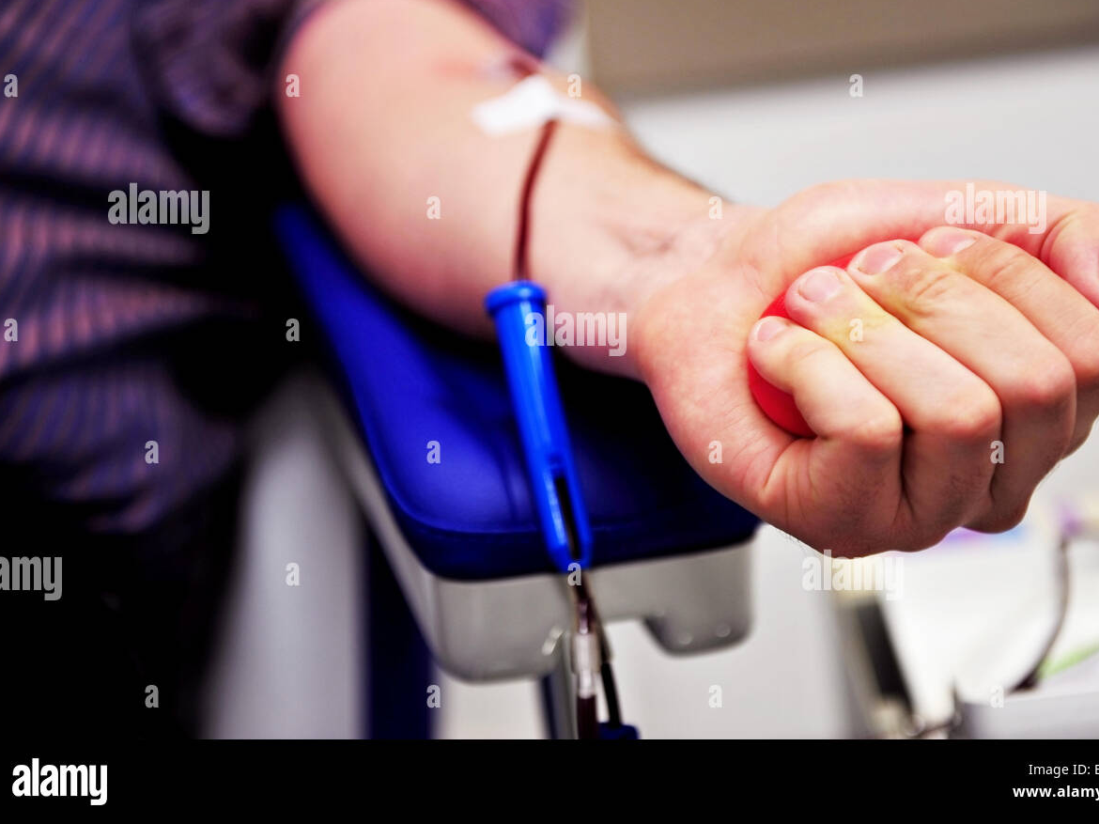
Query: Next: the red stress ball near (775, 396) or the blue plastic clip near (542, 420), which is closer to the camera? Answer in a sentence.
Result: That's the red stress ball.
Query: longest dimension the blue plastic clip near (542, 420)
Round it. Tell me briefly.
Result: close to 8 centimetres
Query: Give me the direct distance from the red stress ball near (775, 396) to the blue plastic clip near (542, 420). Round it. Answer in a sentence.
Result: They're about 7 centimetres apart.
